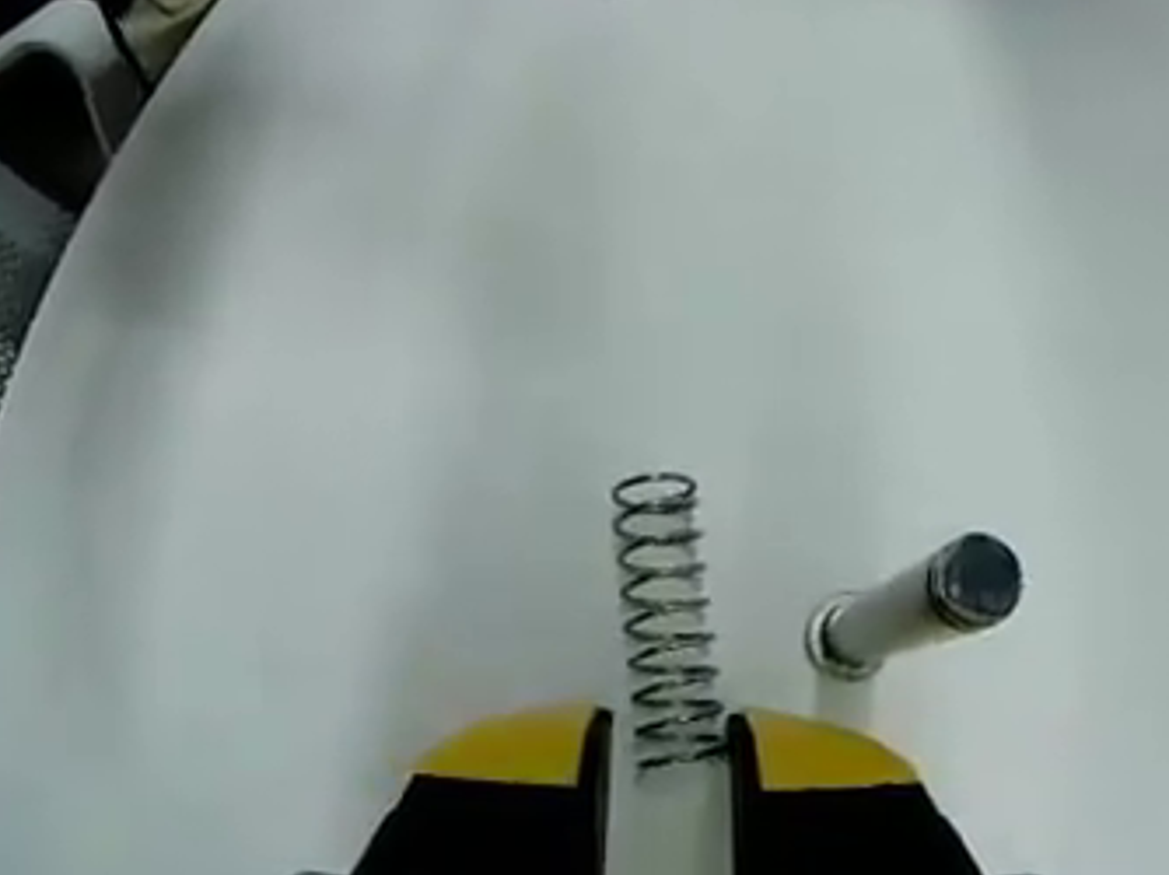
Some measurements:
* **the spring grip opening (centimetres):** 1.6
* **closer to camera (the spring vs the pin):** pin
